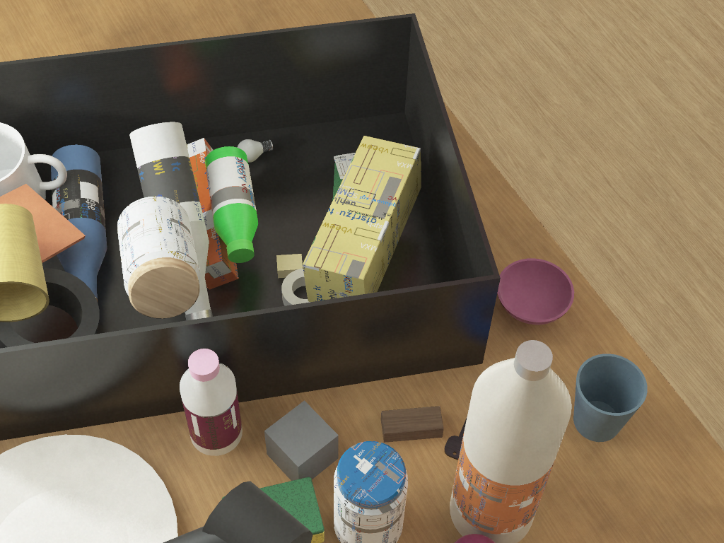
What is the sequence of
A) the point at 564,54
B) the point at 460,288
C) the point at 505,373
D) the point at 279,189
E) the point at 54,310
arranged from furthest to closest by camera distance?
the point at 564,54, the point at 279,189, the point at 54,310, the point at 460,288, the point at 505,373

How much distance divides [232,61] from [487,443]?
61.9 cm

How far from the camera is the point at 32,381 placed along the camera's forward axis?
113.3 centimetres

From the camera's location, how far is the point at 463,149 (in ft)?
4.826

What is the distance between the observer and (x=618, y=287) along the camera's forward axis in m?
2.212

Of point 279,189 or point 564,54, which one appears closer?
point 279,189

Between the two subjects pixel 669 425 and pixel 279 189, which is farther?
pixel 279 189

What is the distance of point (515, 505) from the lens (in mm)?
1066

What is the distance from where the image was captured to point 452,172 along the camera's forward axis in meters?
1.271

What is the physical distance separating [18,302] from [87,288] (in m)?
0.075

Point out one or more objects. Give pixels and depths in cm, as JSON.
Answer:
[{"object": "bottle", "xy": [509, 445], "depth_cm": 96.8}, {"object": "cup", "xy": [608, 394], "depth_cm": 124.0}]

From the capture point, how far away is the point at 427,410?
122.3 cm

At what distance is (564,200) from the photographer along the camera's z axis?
2.336 meters

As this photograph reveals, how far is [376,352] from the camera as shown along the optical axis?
121.7 cm

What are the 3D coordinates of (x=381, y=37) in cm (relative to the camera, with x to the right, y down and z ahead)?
(2.4, -28.7, 138.6)

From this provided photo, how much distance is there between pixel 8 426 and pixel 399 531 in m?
0.428

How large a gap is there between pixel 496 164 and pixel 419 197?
3.291 feet

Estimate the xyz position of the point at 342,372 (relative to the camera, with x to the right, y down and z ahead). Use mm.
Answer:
(-21, 111, 1238)
